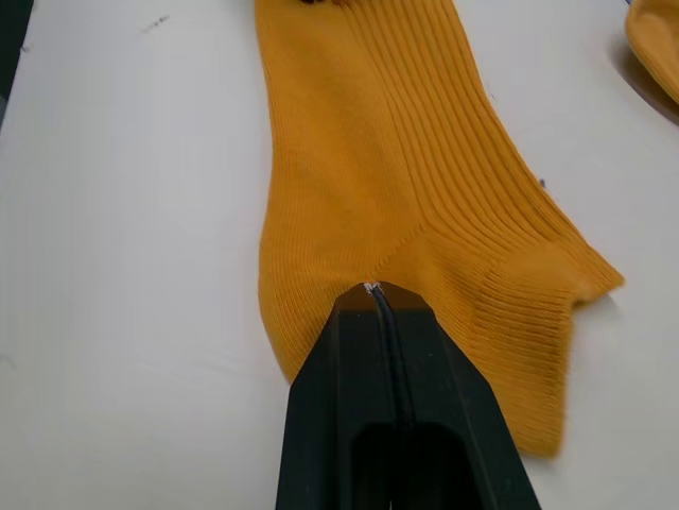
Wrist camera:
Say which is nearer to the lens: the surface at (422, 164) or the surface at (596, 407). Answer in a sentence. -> Of the surface at (422, 164) and the surface at (596, 407), the one in front from the camera's view is the surface at (596, 407).
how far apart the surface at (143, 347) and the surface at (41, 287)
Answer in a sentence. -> As the crow flies, the surface at (143, 347) to the surface at (41, 287) is 0.029 meters.
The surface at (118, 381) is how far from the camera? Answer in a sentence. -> The distance from the camera to the surface at (118, 381) comes out to 0.085 meters.
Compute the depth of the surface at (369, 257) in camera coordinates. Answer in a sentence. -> Looking through the camera, the surface at (369, 257) is about 0.106 meters away.
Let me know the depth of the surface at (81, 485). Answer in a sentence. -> Seen from the camera, the surface at (81, 485) lies at a depth of 0.075 meters.
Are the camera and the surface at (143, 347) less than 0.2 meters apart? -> yep
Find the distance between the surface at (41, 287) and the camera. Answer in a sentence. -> Along the camera's viewing axis, the surface at (41, 287) is 0.093 meters out.
